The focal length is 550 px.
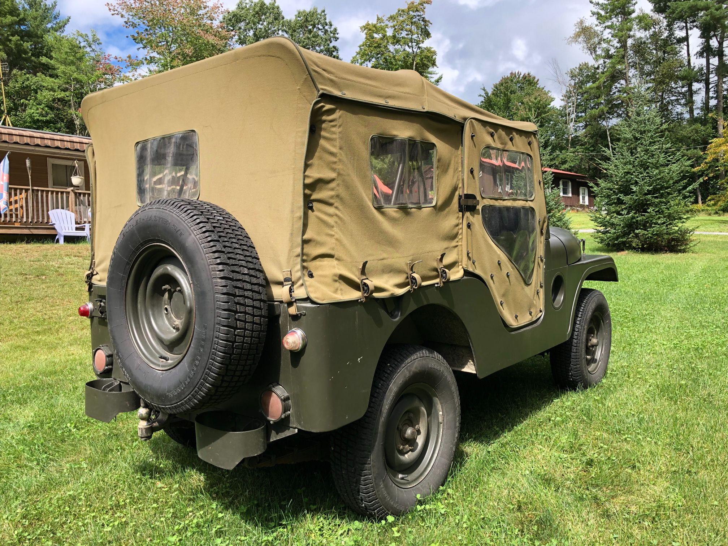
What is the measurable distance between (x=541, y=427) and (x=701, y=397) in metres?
1.65

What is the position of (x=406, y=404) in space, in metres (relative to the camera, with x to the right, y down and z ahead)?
(0.25, 0.77, 3.22)

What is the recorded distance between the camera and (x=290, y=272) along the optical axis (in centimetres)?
265

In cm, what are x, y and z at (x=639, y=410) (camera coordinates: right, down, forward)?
(229, 115, 456)

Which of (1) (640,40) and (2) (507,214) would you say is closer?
(2) (507,214)

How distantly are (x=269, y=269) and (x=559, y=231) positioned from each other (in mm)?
3449

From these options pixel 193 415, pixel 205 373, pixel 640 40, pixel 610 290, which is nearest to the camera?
pixel 205 373

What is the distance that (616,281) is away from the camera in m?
5.83

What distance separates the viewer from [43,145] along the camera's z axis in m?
15.0

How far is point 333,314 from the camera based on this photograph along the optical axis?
262 cm

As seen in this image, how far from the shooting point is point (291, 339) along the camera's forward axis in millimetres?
2551

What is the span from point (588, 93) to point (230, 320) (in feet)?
160

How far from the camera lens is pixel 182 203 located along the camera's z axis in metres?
2.69

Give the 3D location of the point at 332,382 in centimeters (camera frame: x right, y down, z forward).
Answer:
(-15, 52, 260)

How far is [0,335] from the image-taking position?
24.0ft

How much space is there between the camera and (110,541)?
293 cm

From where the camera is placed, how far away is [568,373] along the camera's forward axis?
16.5 ft

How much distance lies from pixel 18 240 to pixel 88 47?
25.1 m

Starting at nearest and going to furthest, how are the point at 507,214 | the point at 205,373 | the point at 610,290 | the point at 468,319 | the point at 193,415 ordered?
the point at 205,373
the point at 193,415
the point at 468,319
the point at 507,214
the point at 610,290

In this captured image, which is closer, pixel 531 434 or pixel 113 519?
pixel 113 519

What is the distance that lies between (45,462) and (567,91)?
5316cm

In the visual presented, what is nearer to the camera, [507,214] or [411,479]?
[411,479]

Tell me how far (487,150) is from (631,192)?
48.7ft
